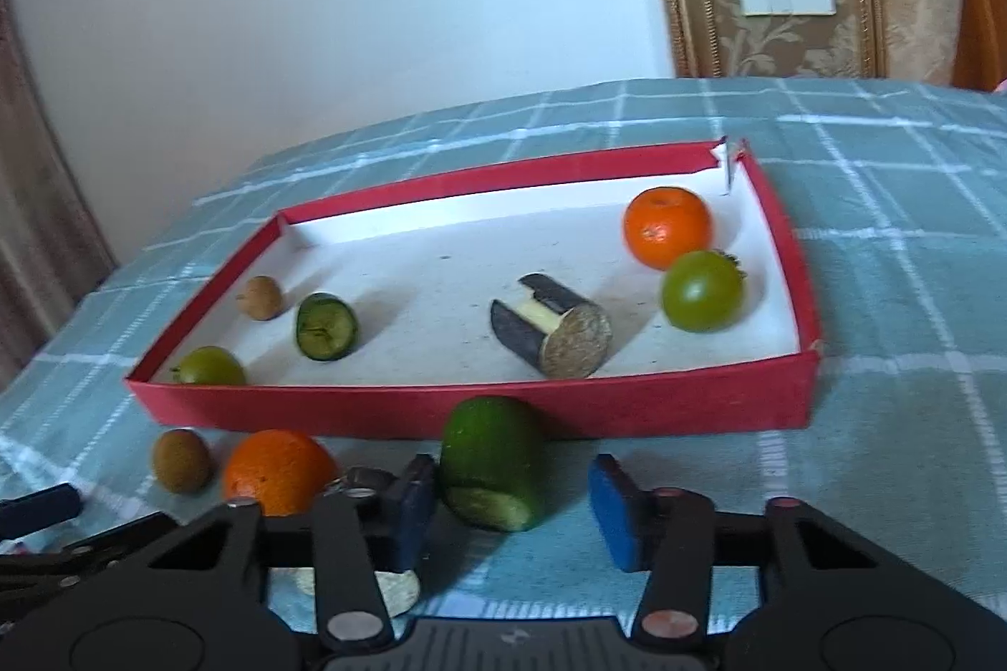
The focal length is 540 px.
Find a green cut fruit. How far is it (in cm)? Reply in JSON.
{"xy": [493, 470], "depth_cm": 14.5}
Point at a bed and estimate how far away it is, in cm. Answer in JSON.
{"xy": [949, 293], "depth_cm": 18.9}
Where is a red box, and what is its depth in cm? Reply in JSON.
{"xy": [660, 414], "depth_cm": 16.4}
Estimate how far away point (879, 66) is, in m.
0.680
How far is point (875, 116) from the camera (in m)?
0.371
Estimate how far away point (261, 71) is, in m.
0.777
